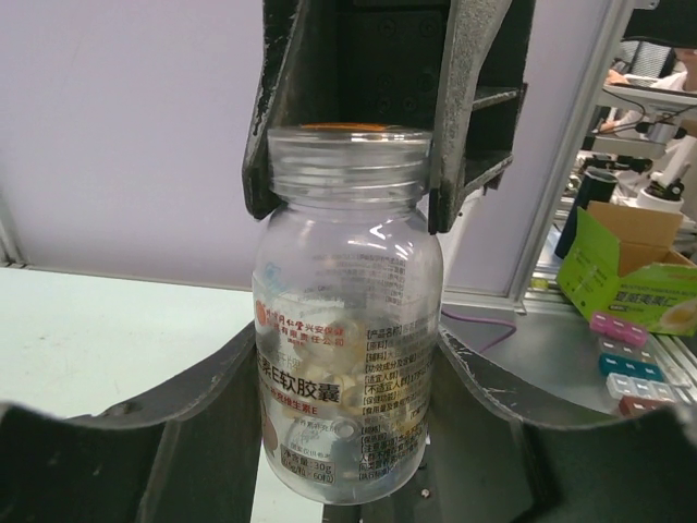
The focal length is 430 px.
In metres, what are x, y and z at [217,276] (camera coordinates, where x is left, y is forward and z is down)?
(0.275, 0.865, 0.023)

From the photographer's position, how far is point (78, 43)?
657 mm

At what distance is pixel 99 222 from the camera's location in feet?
2.662

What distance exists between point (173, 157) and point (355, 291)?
0.740 metres

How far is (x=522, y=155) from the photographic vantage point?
0.741 m

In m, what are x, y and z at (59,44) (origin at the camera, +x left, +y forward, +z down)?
(0.458, 0.658, -0.345)

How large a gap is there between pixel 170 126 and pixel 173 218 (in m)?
0.172

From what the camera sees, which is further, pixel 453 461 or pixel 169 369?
pixel 169 369

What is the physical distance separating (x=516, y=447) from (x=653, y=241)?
1.042m

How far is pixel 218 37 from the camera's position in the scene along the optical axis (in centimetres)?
65.0

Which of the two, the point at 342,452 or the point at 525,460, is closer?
the point at 525,460

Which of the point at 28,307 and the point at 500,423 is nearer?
the point at 500,423

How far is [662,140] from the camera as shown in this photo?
0.835 m

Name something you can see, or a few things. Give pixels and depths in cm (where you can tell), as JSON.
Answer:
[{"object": "small clear bottle", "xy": [349, 274]}, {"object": "pills", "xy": [328, 365], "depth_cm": 10.7}]

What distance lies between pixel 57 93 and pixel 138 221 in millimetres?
244

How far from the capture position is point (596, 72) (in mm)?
662

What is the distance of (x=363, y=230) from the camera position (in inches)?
4.04

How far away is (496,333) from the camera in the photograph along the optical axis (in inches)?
30.52
